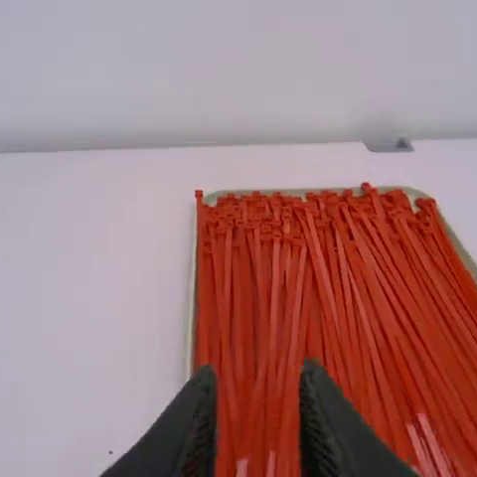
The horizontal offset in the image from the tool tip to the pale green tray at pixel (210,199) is 5cm to the left.
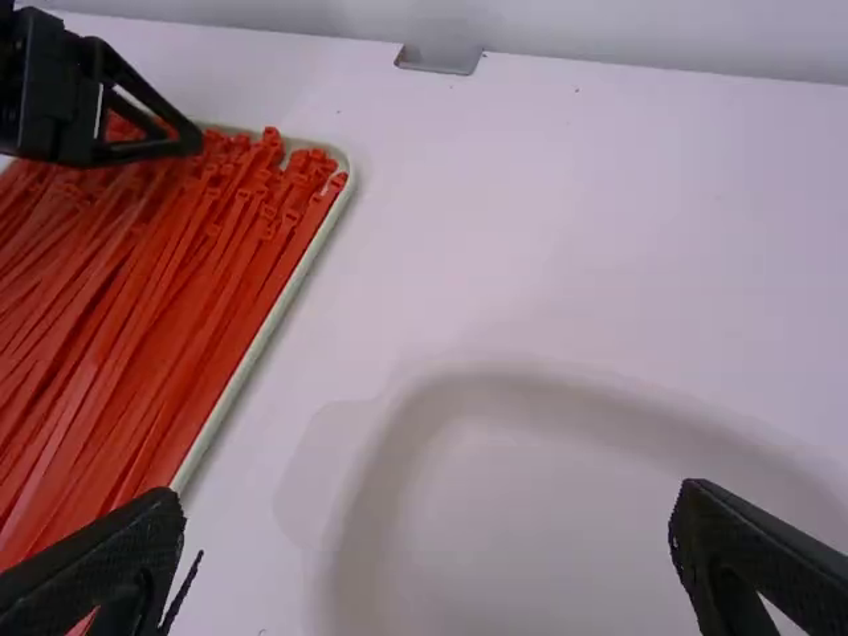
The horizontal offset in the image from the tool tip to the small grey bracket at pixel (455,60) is 2cm to the right.
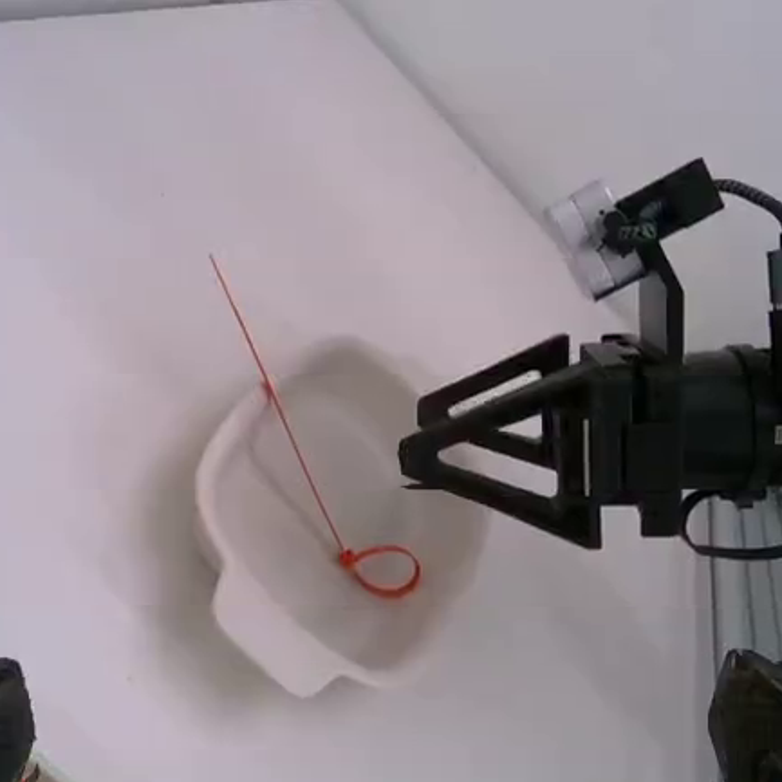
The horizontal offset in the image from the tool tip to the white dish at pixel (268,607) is 4cm to the left.
